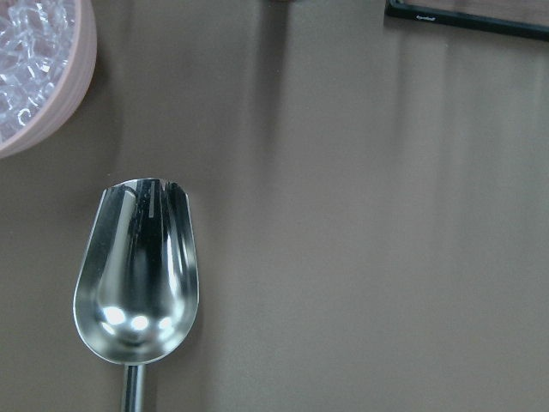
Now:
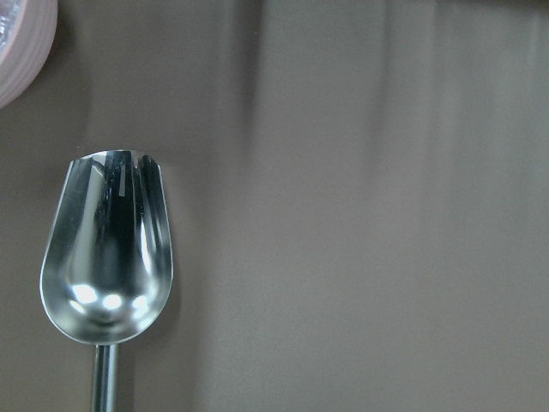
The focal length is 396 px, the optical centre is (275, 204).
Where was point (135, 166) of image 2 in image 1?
[164, 192]
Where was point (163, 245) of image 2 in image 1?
[189, 267]
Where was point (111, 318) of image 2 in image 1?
[138, 338]
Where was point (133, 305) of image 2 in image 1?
[159, 326]
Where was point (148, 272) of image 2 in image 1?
[174, 294]
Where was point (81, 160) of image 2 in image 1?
[113, 188]
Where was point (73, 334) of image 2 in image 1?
[104, 354]
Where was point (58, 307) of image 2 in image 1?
[90, 328]
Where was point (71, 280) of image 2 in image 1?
[102, 302]
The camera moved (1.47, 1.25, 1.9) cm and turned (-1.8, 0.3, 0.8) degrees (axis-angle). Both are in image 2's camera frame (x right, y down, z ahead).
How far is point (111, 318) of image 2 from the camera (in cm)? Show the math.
In image 1: (138, 338)
Lens distortion: small
Corrected for the turn = (138, 338) rotated by (1.8, -0.3, -0.8) degrees = (139, 326)
Disparity in x = 139 - 111 = 28 px
Pixels from centre = 139 - 275 = -136 px
Depth = (focal length × move right - pixels from centre × move ahead) / disparity = (396 × 1.47 - (-136) × 1.9) / 28 = (582.12 - (-258.4)) / 28 = 840.52 / 28 = 30.0 cm
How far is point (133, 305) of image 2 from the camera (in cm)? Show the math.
In image 1: (159, 326)
Lens distortion: small
Corrected for the turn = (159, 326) rotated by (1.8, -0.3, -0.8) degrees = (159, 314)
Disparity in x = 159 - 133 = 26 px
Pixels from centre = 159 - 275 = -116 px
Depth = (focal length × move right - pixels from centre × move ahead) / disparity = (396 × 1.47 - (-116) × 1.9) / 26 = (582.12 - (-220.4)) / 26 = 802.52 / 26 = 30.9 cm
